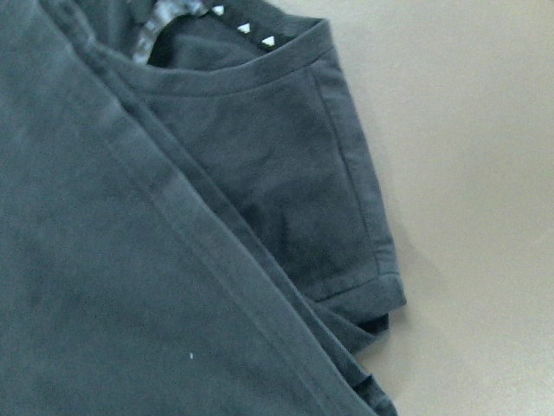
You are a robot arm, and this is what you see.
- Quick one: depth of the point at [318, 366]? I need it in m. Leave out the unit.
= 0.190
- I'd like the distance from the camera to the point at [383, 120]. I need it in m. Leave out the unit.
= 0.225
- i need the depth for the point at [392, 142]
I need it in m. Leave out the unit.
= 0.223
